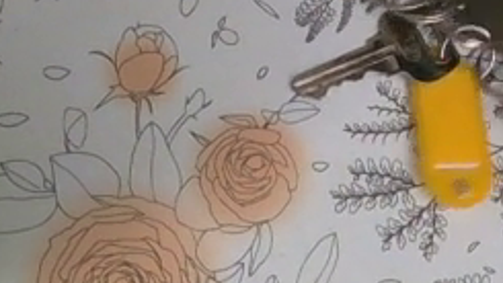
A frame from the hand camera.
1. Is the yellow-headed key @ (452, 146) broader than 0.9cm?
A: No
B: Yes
B
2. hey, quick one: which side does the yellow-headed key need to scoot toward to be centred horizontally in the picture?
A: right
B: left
B
